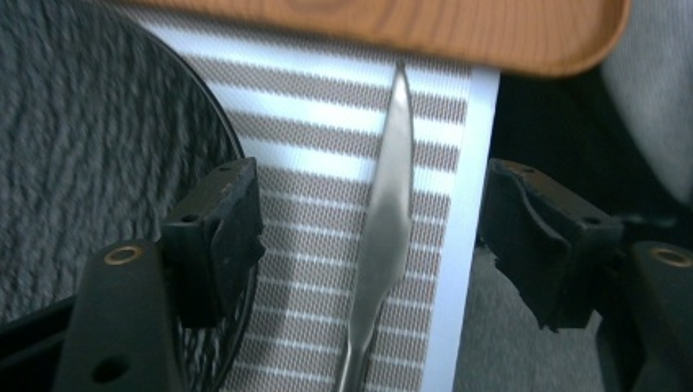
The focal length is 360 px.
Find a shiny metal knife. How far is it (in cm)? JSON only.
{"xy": [383, 247], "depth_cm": 15.9}
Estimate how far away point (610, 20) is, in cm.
16.0
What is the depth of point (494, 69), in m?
0.164
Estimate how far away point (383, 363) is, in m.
0.160
